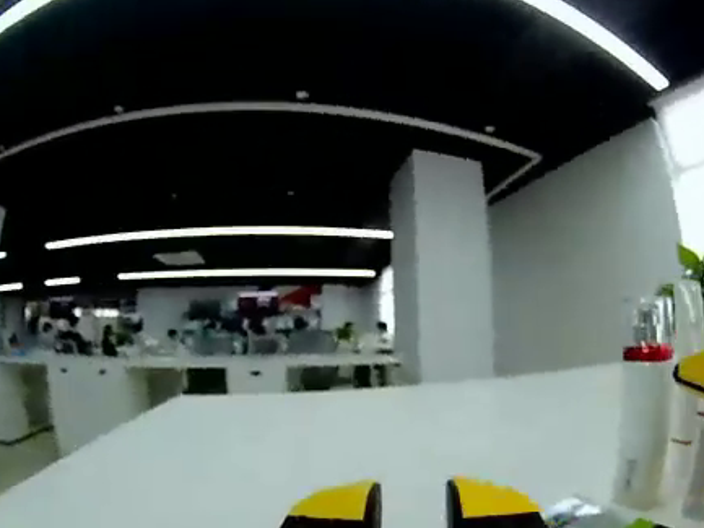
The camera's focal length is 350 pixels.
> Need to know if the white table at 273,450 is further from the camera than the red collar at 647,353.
yes
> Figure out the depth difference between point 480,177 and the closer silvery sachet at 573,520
around 2.904 metres
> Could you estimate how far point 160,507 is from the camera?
around 0.208 metres
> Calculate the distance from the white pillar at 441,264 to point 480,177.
around 0.999 metres
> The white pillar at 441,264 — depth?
around 2.778 metres
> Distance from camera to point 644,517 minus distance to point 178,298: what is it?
around -4.687 metres
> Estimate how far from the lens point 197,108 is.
around 2.402 metres
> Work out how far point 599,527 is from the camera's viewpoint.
around 0.135 metres
